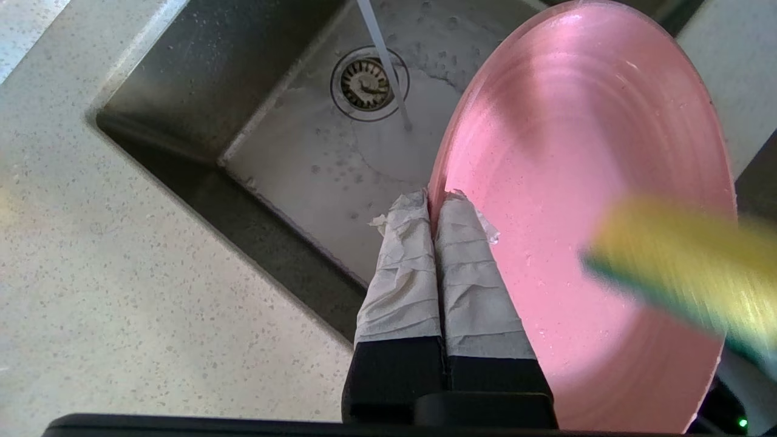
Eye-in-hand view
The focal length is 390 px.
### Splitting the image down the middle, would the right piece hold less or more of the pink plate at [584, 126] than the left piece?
more

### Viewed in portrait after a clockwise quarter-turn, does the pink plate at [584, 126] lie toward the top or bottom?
bottom

